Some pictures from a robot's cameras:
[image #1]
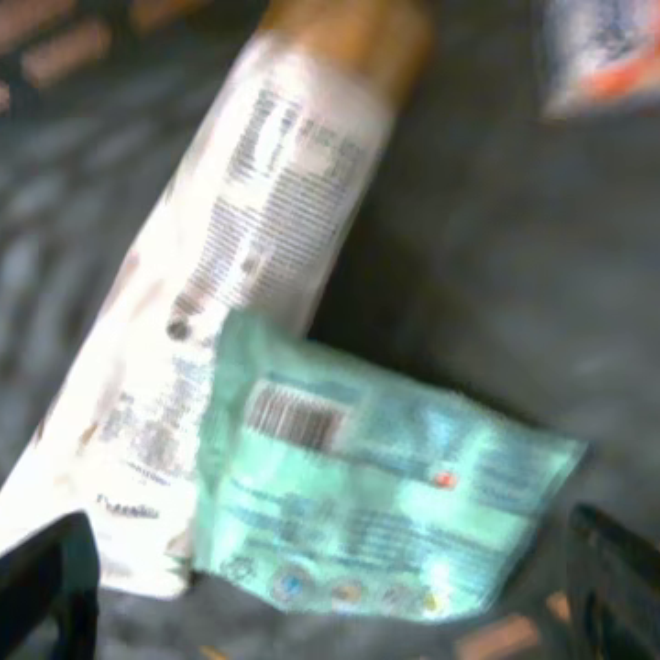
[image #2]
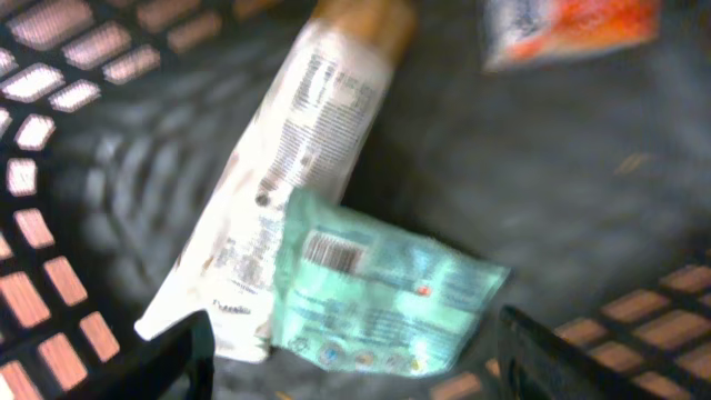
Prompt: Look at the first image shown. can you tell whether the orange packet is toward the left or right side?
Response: right

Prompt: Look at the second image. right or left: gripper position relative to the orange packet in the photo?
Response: left

